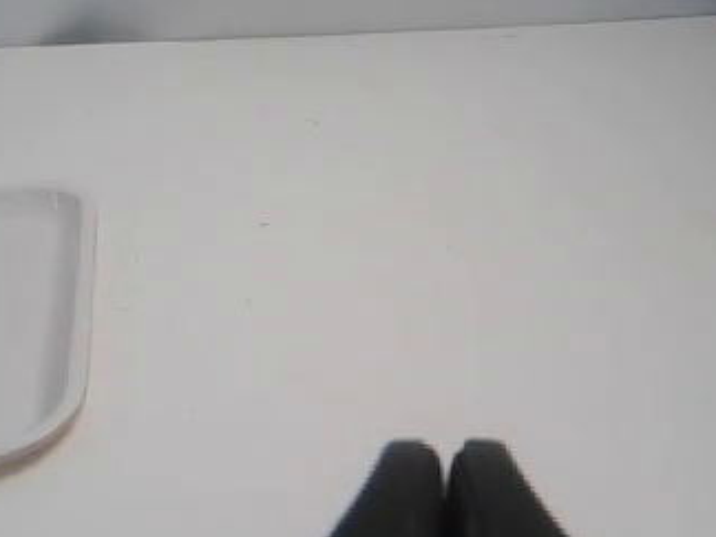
Tell me the distance from the viewpoint to the point at [383, 160].
A) 588.9 cm
B) 124.6 cm
C) 57.3 cm
D) 270.9 cm
C
Depth reading at the point at [332, 111]?
A) 62.4 cm
B) 128.4 cm
A
Estimate how far from the lens the point at [339, 230] is.
A) 142.3 cm
B) 236.7 cm
C) 85.5 cm
D) 51.4 cm
D
how much further back is the point at [339, 146] compared to the point at [580, 250]
A) 9.8 cm
B) 16.5 cm
C) 5.8 cm
A
Using depth, how far is the point at [330, 321] from the point at [580, 250]?
A) 8.1 cm
B) 12.1 cm
B
